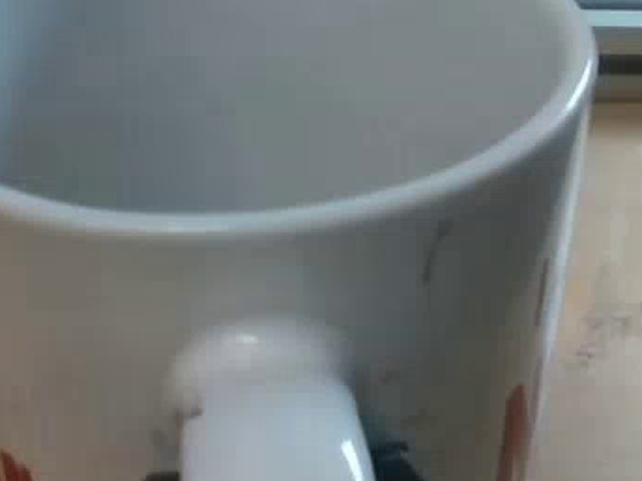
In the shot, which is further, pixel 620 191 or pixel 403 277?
pixel 620 191

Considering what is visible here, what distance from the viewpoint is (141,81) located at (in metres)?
0.168

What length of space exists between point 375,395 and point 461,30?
0.191 feet

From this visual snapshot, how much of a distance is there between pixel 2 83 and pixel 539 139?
0.075m

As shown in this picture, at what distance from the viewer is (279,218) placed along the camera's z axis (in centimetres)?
10.2

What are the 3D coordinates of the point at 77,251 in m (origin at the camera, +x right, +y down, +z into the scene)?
(-0.022, 0.001, 0.104)

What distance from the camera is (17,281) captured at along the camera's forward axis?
0.359 ft

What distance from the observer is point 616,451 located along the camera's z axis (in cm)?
29.3

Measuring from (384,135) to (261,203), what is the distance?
2.4cm

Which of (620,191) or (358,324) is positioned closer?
(358,324)

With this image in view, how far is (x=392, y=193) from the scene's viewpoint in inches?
4.18

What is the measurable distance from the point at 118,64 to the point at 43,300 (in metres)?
0.064

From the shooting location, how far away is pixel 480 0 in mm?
152

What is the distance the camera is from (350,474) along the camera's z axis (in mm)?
94

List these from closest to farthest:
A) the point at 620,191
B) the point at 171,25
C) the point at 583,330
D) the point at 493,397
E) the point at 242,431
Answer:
the point at 242,431 → the point at 493,397 → the point at 171,25 → the point at 583,330 → the point at 620,191

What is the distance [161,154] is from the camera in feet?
0.572

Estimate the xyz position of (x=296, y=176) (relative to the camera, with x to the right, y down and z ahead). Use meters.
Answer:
(-0.004, -0.010, 0.177)

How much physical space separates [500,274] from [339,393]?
0.079 ft

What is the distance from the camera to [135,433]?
0.381 feet

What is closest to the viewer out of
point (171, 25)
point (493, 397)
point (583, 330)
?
point (493, 397)

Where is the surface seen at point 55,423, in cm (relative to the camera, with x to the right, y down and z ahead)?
(-2.8, 1.9, 11.9)

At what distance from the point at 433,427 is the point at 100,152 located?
71 mm

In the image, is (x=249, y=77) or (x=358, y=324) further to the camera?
(x=249, y=77)
